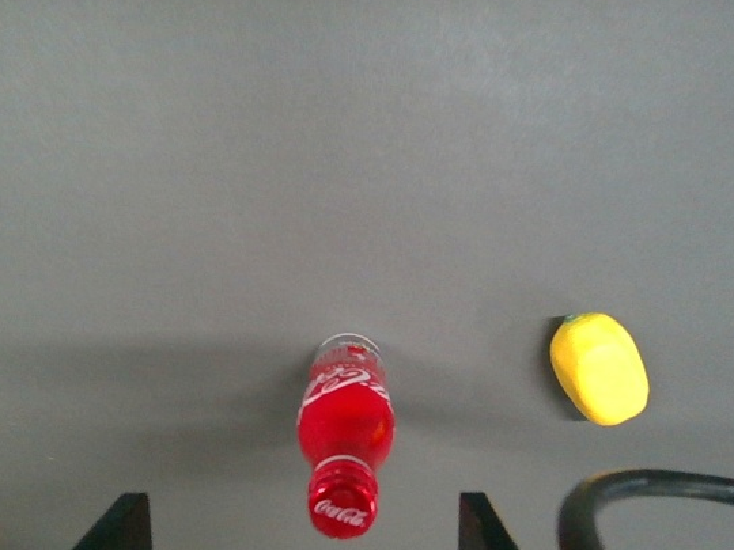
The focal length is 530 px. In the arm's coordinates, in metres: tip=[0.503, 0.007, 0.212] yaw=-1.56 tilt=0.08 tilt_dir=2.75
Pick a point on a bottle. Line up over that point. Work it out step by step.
Bottle: at (347, 416)
Going straight down, the gripper lands at: (317, 396)
Error right in the image ≈ 0.014 m
Error up in the image ≈ -0.003 m
Image right, in the arm's axes = (cos(yaw), sin(yaw)) = (cos(-1.56), sin(-1.56)) = (0.011, -1.000)
Image up, in the arm's axes = (-sin(yaw), cos(yaw)) = (1.000, 0.011)
Move = error right · image right + error up · image up = 0.014 · (0.011, -1.000) + (-0.003) · (1.000, 0.011) = (-0.003, -0.014) m
Target = tip + move = (0.503, 0.007) + (-0.003, -0.014) = (0.500, -0.007) m
Distance to move = √((-0.003)² + (-0.014)²) = 0.014 m
Lined up to begin with (within 0.02 m)? 0.014 < 0.02, so yes
